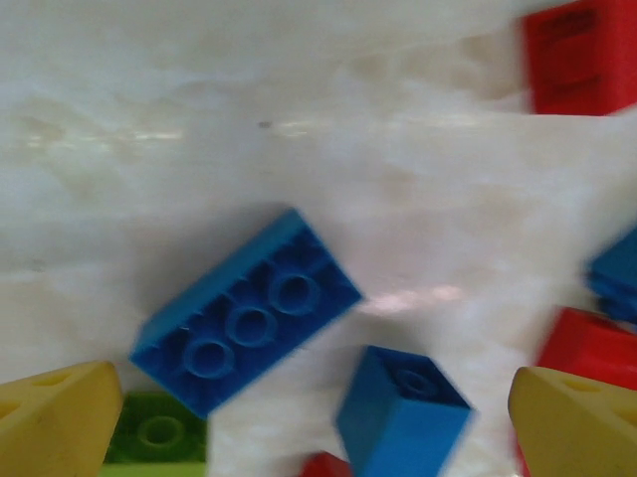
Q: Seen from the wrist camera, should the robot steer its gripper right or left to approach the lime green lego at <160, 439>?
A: left
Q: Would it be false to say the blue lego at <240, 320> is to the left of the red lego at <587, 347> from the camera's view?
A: no
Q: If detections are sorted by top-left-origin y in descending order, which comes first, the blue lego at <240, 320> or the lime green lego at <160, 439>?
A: the lime green lego
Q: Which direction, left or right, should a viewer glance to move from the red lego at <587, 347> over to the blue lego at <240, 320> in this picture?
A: left
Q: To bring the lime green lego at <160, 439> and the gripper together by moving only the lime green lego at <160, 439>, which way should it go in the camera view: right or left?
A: right
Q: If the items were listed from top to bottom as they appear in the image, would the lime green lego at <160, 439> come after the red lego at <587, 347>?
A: yes
